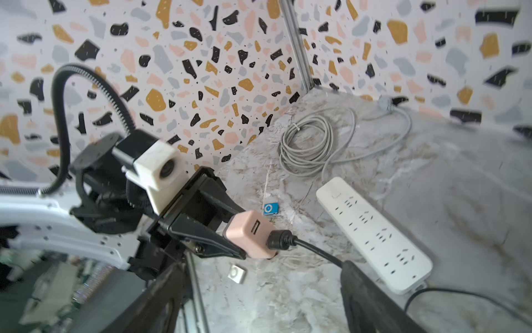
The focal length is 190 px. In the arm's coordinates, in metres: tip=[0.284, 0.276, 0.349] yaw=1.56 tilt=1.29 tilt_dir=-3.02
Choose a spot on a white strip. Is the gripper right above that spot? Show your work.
White strip: pixel (374, 233)
Where the gripper would land: below the image
Error right in the image ≈ 0.100 m
Error up in the image ≈ 0.140 m
Image right, in the arm's axes = (cos(yaw), sin(yaw)) = (cos(1.56), sin(1.56)) = (0.011, 1.000)
Image up, in the arm's axes = (-sin(yaw), cos(yaw)) = (-1.000, 0.011)
Move = error right · image right + error up · image up = 0.100 · (0.011, 1.000) + 0.140 · (-1.000, 0.011) = (-0.139, 0.102) m
Goal = tip + move = (0.284, 0.276) + (-0.139, 0.102) = (0.145, 0.378) m
Distance to move = √((-0.139)² + 0.102²) = 0.172 m
Lined up (within 0.02 m)? 0.172 ≥ 0.02, so no
